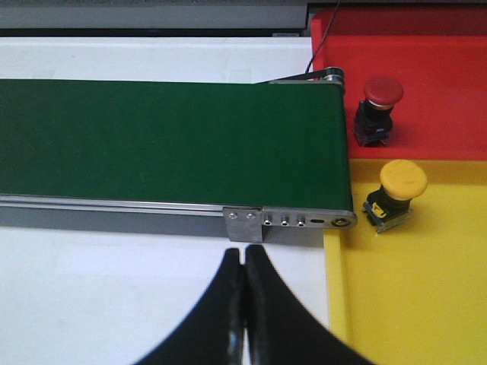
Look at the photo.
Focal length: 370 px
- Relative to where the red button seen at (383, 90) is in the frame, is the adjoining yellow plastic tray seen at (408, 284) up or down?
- down
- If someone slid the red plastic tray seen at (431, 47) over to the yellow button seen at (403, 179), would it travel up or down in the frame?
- down
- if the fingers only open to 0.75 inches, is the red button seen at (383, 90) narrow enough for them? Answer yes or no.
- no
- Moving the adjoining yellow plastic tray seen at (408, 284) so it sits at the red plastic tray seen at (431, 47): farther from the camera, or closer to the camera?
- farther
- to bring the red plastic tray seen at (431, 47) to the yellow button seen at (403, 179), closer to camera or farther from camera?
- closer
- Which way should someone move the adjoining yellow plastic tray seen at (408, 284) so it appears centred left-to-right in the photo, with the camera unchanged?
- left
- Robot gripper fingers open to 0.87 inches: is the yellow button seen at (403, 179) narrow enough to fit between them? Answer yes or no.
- no
